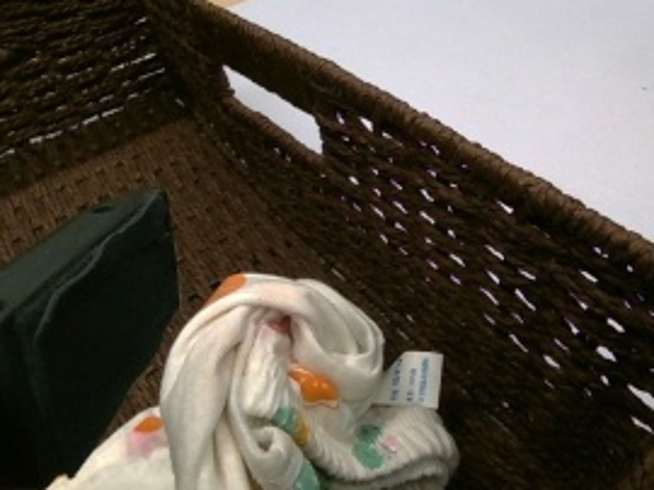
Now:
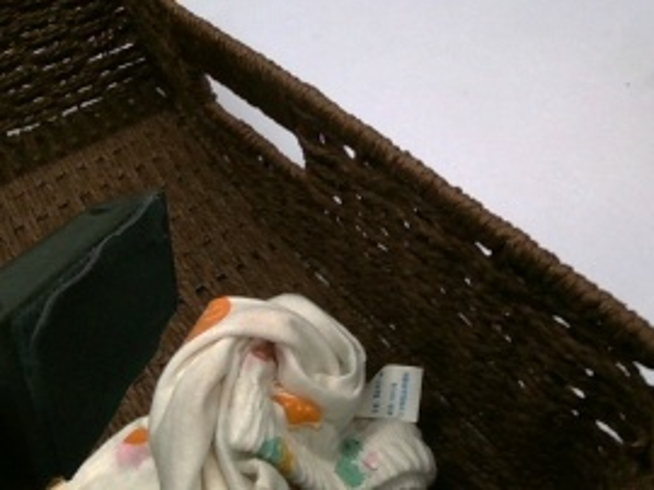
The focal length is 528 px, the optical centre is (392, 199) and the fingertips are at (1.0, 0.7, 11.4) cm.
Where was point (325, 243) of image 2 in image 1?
[342, 233]
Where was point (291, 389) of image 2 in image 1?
[307, 364]
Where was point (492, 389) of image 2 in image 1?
[516, 369]
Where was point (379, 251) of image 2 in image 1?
[396, 230]
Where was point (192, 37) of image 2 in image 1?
[212, 25]
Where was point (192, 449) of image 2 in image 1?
[204, 411]
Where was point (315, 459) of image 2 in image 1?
[331, 439]
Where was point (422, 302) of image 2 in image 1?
[442, 280]
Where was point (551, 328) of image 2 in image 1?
[578, 283]
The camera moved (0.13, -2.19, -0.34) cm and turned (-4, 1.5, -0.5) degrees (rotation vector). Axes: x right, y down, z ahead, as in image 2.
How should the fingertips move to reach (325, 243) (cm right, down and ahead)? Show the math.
In image 1: (342, 233)
Lens distortion: small
Without the rotation = (342, 233) rotated by (4, -1.5, 0.5) degrees = (328, 196)
Shift in y = 196 - 243 = -47 px
Pixels from centre = 196 - 199 = -3 px
Depth = (focal length * move down - pixels from centre * move ahead) / shift = (528 * (-2.19) - (-3) * (-0.34)) / (-47) = (-1156.32 - 1.02) / (-47) = -1157.34 / (-47) = 24.6 cm
Right of the camera = (x - centre x) * depth / focal length = (325 - 392) * 24.6 / 528 = -3.1 cm
Down from the camera = (y - centre y) * depth / focal length = (243 - 199) * 24.6 / 528 = 2.1 cm
Offset = (right, down, depth) - fingertips = (-3.1, 2.1, 24.6) - (1.0, 0.7, 11.4) = (-4.1, 1.4, 13.2) cm
Between the fingers? no
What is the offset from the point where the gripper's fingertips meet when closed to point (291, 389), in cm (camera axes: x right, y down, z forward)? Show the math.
In image 1: (307, 364)
Lens distortion: small
Without the rotation = (307, 364) rotated by (4, -1.5, 0.5) degrees = (293, 324)
Shift in y = 324 - 389 = -65 px
Pixels from centre = 324 - 199 = 125 px
Depth = (focal length * move down - pixels from centre * move ahead) / shift = (528 * (-2.19) - 125 * (-0.34)) / (-65) = (-1156.32 - (-42.5)) / (-65) = -1113.82 / (-65) = 17.1 cm
Right of the camera = (x - centre x) * depth / focal length = (291 - 392) * 17.1 / 528 = -3.3 cm
Down from the camera = (y - centre y) * depth / focal length = (389 - 199) * 17.1 / 528 = 6.2 cm
Offset = (right, down, depth) - fingertips = (-3.3, 6.2, 17.1) - (1.0, 0.7, 11.4) = (-4.3, 5.5, 5.7) cm
Between the fingers? no
